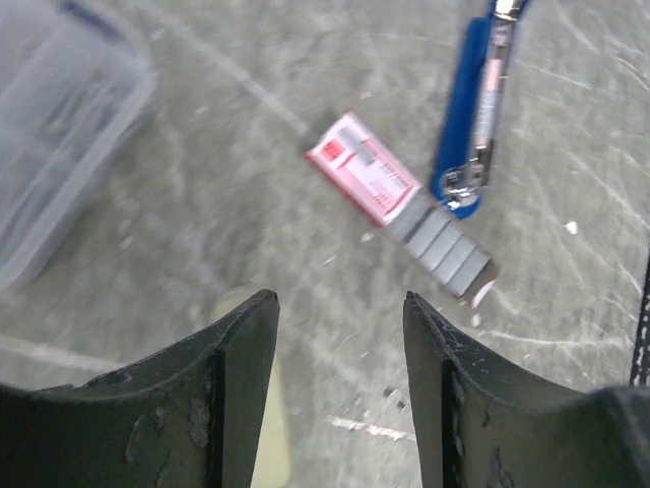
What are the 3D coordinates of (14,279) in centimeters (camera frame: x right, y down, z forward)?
(-14.9, 1.7, 22.0)

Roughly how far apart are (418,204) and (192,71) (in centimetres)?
16.9

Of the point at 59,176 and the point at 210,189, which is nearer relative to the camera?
the point at 59,176

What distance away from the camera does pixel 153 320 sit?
261mm

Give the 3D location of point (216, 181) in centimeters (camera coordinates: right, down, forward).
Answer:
(-6.6, -3.9, 27.7)

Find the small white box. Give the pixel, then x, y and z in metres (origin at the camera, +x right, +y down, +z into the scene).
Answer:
(360, 180), at (0.022, -0.039, 0.272)

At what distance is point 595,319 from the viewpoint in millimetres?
310

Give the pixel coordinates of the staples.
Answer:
(446, 249)

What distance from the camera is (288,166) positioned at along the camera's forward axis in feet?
0.94

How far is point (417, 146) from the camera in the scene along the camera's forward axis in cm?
30.3

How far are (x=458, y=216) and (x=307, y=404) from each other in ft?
0.52

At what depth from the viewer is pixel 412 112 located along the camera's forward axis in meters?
0.30

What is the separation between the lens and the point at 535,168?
31.7 centimetres

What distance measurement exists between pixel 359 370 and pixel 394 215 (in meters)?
0.10

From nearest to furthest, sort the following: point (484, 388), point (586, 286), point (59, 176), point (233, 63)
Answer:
point (484, 388)
point (59, 176)
point (233, 63)
point (586, 286)

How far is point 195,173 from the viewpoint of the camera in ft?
0.90

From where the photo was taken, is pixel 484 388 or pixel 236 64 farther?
pixel 236 64

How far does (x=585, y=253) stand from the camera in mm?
315

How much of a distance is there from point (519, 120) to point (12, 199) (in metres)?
0.32
